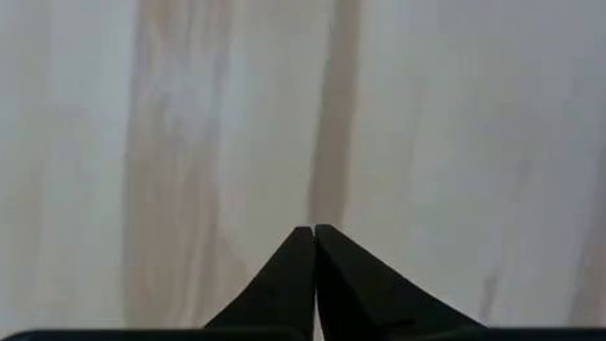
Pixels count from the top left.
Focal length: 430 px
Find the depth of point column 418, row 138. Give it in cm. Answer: Depth: 19.4 cm.
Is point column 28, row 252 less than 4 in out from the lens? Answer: no
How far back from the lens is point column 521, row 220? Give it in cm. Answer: I'd say 19.5 cm.
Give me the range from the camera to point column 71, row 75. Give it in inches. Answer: Point column 71, row 75 sits about 8.0 in away.
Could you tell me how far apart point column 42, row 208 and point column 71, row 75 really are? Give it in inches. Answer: Straight line: 2.8 in.
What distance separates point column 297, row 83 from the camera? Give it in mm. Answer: I'd say 195 mm.
